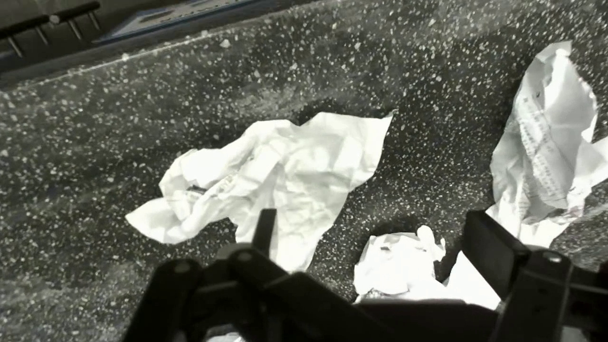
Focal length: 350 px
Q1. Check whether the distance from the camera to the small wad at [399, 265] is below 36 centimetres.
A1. yes

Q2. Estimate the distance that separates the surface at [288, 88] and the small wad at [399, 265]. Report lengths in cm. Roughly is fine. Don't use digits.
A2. seventeen centimetres

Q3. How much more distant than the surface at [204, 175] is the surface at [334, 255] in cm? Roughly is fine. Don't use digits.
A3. ten centimetres

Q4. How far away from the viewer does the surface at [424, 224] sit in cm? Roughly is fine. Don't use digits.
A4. thirty centimetres

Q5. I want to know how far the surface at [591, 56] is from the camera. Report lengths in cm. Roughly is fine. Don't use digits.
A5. twenty-five centimetres

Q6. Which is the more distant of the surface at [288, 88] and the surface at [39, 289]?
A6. the surface at [39, 289]

